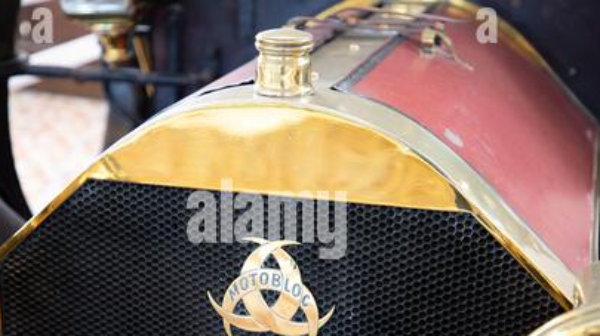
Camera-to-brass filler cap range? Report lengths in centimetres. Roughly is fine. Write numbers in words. One hundred seventy centimetres.
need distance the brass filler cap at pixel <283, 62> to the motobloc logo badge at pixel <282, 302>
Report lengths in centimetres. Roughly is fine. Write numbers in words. Twenty-three centimetres.
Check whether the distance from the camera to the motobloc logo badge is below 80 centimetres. No.
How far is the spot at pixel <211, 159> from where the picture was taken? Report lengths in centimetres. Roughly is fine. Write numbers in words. One hundred seventy-one centimetres.
